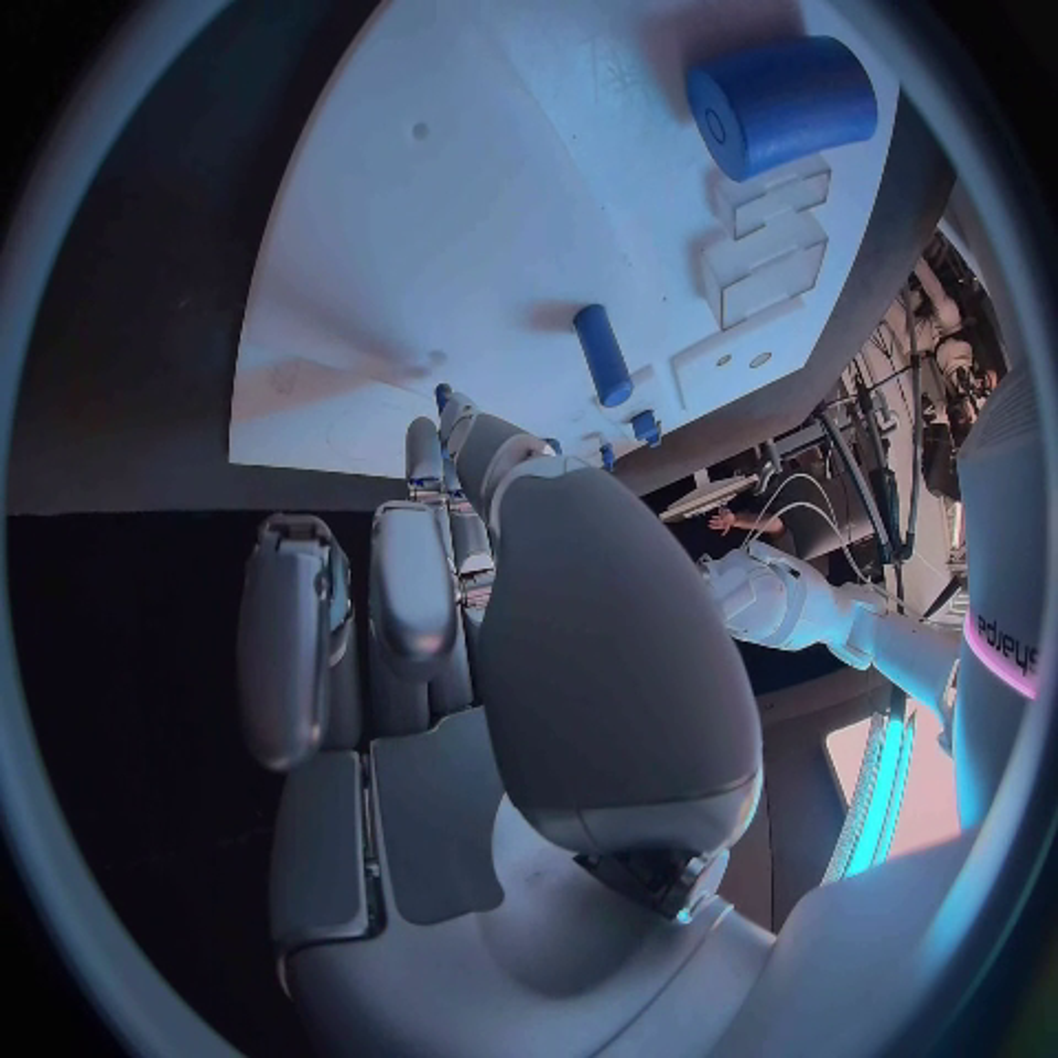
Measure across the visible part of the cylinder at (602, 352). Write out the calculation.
True span: about 4.1 cm
Opposite edges: (587, 308), (619, 402)
Span in pixels = sqrt((619 - 587)^2 + (402 - 308)^2) = 99 px
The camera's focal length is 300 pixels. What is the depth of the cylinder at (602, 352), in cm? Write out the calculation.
Distance from the camera = focal length * true span / span in pixels = 300 * 4.1 / 99 = 12.4 cm
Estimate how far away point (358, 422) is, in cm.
16.8
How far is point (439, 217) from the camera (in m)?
0.076
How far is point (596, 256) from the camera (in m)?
0.105
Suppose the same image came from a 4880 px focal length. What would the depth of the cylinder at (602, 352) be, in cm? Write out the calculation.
Distance from the camera = focal length * true span / span in pixels = 4880 * 4.1 / 99 = 202.1 cm
